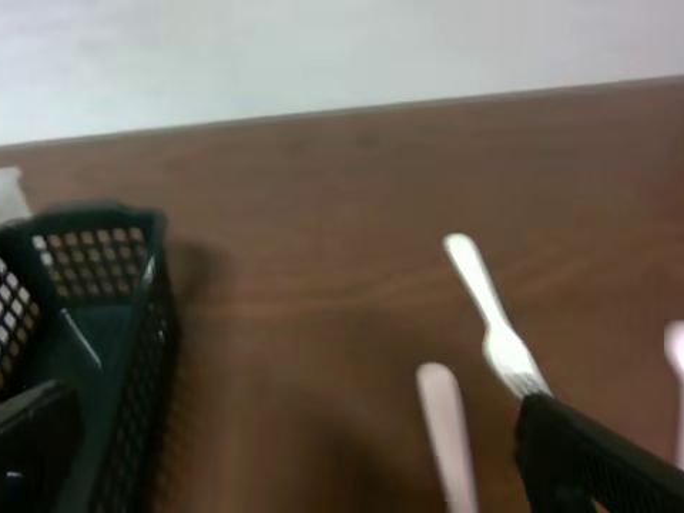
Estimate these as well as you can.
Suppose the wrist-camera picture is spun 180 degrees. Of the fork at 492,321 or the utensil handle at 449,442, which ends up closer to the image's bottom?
The fork
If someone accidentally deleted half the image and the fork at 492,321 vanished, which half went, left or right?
Right
